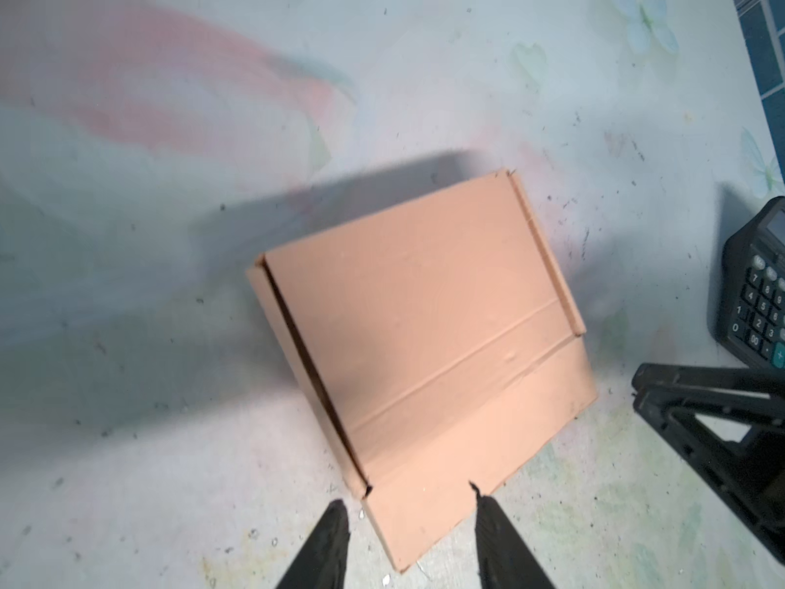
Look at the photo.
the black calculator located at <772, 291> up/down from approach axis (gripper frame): 3.6 cm down.
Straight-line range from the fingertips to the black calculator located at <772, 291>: 44.6 cm.
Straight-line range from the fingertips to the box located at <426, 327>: 8.0 cm.
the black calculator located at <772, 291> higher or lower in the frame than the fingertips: Higher.
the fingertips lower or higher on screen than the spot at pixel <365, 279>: Lower.
